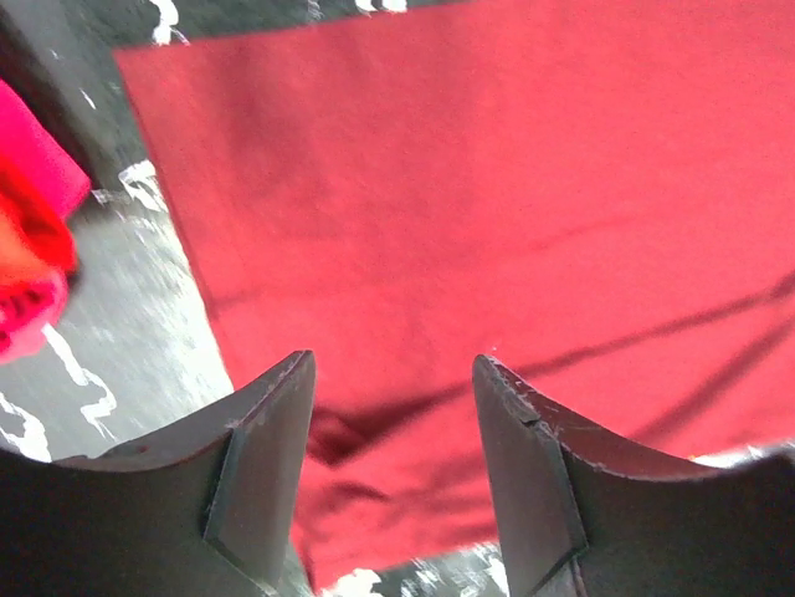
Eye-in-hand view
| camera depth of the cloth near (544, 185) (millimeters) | 253 |
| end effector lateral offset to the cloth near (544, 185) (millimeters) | right by 77 |
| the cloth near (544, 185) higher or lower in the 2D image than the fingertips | higher |
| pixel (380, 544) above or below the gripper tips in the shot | below |
